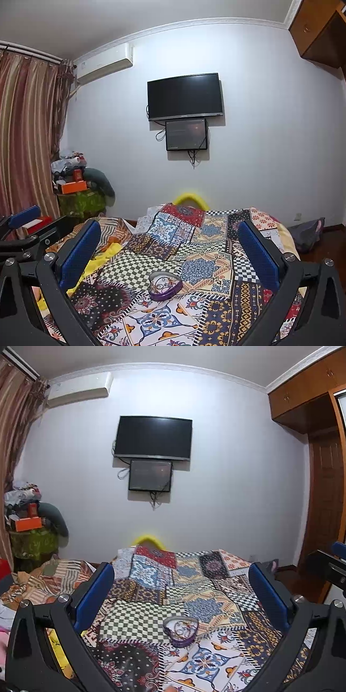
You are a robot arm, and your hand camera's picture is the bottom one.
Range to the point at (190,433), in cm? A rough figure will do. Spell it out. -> One hundred forty-three centimetres
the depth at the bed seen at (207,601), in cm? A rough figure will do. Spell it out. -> Fifty-two centimetres
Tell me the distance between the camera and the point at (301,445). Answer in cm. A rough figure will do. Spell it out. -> One hundred sixty-two centimetres
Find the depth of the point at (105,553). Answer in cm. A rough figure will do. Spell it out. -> One hundred sixty centimetres
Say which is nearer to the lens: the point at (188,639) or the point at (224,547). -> The point at (188,639)
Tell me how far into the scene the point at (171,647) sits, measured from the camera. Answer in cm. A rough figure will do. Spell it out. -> Thirty-three centimetres
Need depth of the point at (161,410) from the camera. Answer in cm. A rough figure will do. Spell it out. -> One hundred forty-two centimetres
